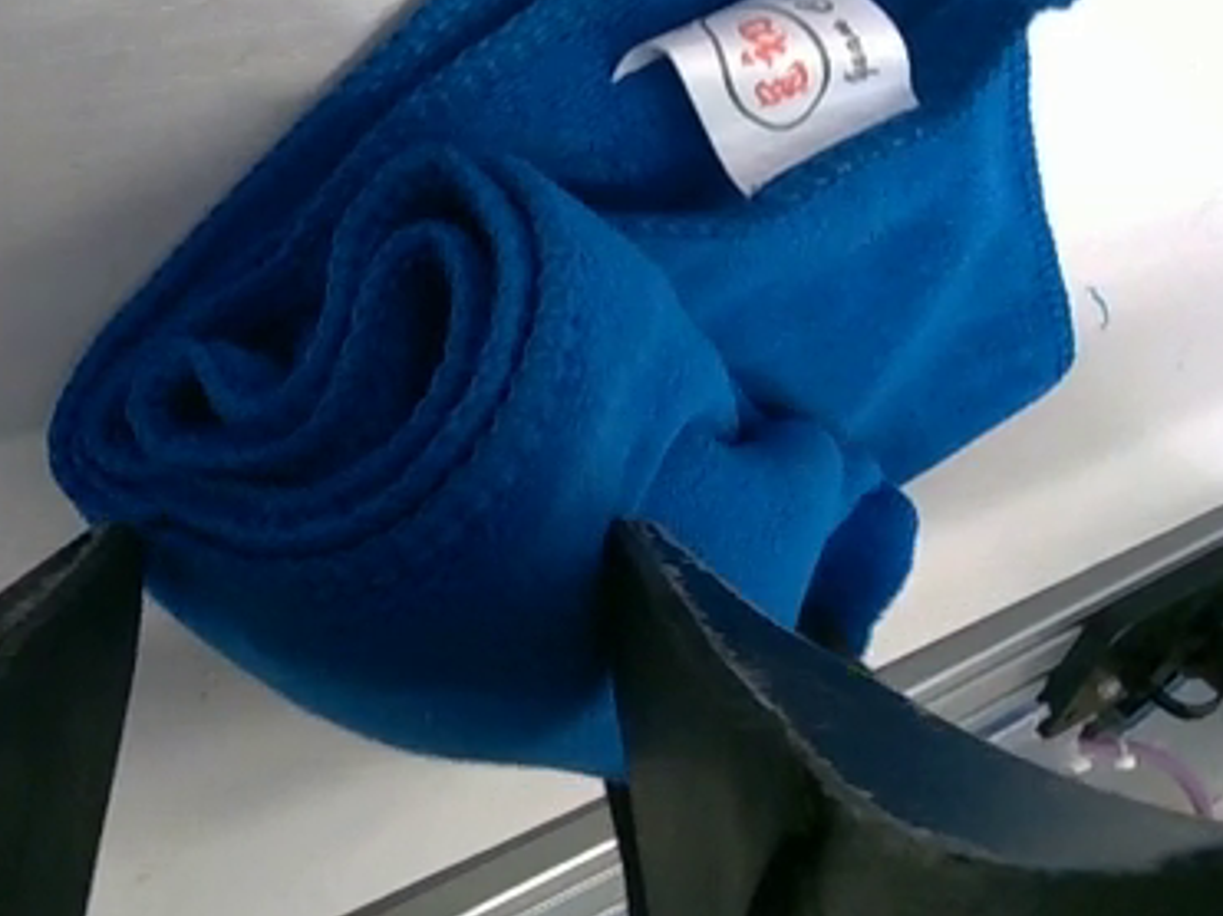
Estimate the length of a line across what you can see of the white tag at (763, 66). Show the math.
Physical size ≈ 2.1 cm
Edge pixels: (732, 6), (812, 158)
Size in pixels = √((812 − 732)² + (158 − 6)²) = 172 px
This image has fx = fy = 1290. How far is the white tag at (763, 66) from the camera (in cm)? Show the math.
Depth = focal length × physical size ÷ size in pixels = 1290 × 2.1 ÷ 172 = 15.8 cm
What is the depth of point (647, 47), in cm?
15.0
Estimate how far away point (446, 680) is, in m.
0.143
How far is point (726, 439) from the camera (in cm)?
17.3
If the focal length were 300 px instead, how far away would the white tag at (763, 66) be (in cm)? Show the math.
Depth = focal length × physical size ÷ size in pixels = 300 × 2.1 ÷ 172 = 3.7 cm
